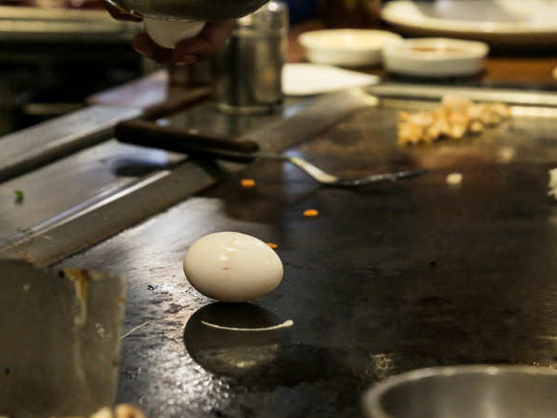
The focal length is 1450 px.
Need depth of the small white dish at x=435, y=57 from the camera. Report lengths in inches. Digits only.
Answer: 56.8
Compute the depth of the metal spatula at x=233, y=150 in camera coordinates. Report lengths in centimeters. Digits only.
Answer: 115.7
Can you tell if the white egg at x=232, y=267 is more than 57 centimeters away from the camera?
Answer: Yes.
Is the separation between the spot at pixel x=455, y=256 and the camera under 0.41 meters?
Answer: No.
